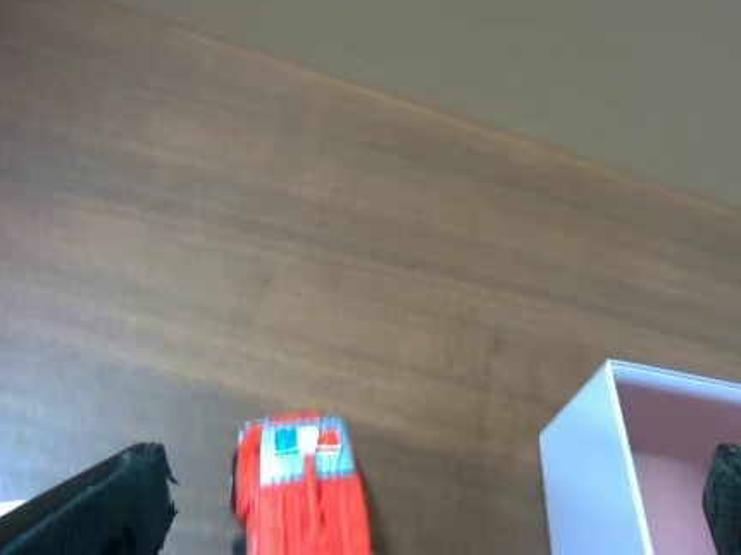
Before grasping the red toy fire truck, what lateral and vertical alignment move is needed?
Just 0.059 metres left and 0.115 metres down.
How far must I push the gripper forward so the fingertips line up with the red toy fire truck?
I'd say 0.095 metres.
